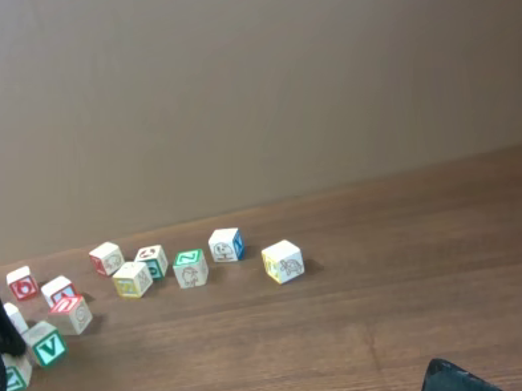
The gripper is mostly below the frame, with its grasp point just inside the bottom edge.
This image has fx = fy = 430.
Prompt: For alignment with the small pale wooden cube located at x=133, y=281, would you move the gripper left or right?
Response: Left.

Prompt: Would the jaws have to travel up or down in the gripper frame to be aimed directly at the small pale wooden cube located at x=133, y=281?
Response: Down.

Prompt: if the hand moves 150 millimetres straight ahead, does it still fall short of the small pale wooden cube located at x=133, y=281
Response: Yes.

